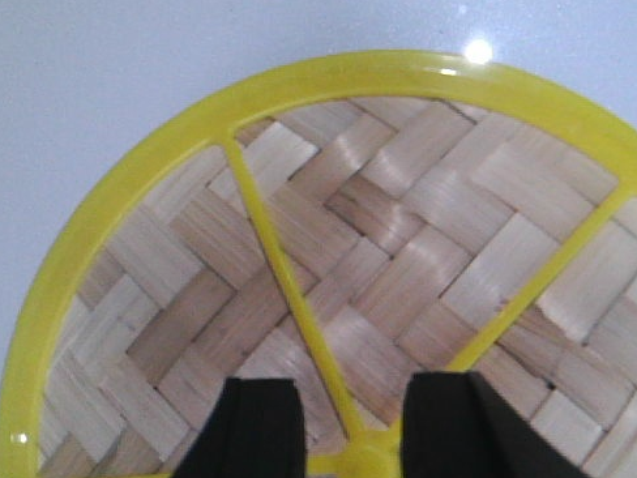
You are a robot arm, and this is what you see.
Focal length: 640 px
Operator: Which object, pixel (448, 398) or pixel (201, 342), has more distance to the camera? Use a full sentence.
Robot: Between pixel (448, 398) and pixel (201, 342), the more distant from the lens is pixel (201, 342).
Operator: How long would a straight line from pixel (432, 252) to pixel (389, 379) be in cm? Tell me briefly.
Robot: The distance separating pixel (432, 252) and pixel (389, 379) is roughly 4.6 cm.
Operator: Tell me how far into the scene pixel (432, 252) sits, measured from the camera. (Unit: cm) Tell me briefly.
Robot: The distance between the lens and pixel (432, 252) is 22.3 cm.
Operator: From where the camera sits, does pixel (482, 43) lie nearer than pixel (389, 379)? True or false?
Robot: false
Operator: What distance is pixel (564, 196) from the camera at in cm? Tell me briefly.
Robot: By my estimate, pixel (564, 196) is 22.4 cm from the camera.
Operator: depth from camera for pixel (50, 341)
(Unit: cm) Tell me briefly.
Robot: Pixel (50, 341) lies at roughly 22.8 cm from the camera.
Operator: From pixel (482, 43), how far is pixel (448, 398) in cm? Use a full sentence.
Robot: The vector from pixel (482, 43) to pixel (448, 398) has a length of 25.7 cm.
